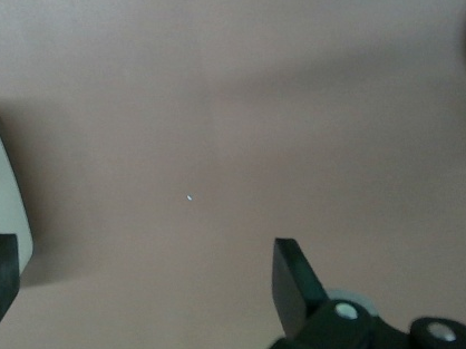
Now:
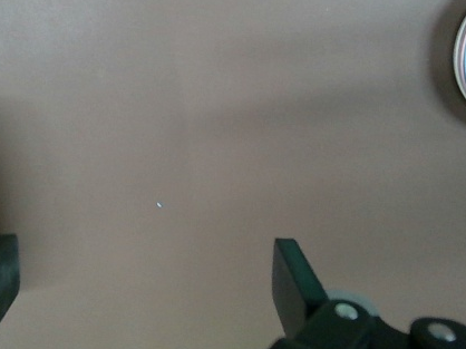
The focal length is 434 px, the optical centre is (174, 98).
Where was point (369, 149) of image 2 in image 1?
[402, 138]
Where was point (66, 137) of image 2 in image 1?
[96, 136]
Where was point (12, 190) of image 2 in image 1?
[47, 188]
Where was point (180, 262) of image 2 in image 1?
[212, 253]
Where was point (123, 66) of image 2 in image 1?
[148, 64]
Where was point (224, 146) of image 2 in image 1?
[253, 139]
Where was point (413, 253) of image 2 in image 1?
[448, 240]
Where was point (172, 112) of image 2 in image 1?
[199, 107]
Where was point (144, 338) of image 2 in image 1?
[180, 324]
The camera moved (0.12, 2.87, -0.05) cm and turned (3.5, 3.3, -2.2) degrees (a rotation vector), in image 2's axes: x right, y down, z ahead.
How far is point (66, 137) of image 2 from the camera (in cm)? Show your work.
Same point in image 1: (96, 136)
Lens distortion: small
With the camera's turn undone = (96, 136) rotated by (-3.5, -3.3, 2.2) degrees = (67, 160)
Disparity in y = 160 - 137 = 23 px
Pixels from centre = 160 - 98 = 62 px
Depth = (focal length * move down - pixels from centre * move ahead) / disparity = (434 * 2.87 - 62 * (-0.05)) / 23 = (1245.58 - (-3.1)) / 23 = 1248.68 / 23 = 54.3 cm
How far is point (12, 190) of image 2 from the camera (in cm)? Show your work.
Same point in image 1: (47, 188)
Lens distortion: small
With the camera's turn undone = (47, 188) rotated by (-3.5, -3.3, 2.2) degrees = (13, 212)
Disparity in y = 212 - 190 = 22 px
Pixels from centre = 212 - 98 = 114 px
Depth = (focal length * move down - pixels from centre * move ahead) / disparity = (434 * 2.87 - 114 * (-0.05)) / 22 = (1245.58 - (-5.7)) / 22 = 1251.28 / 22 = 56.9 cm
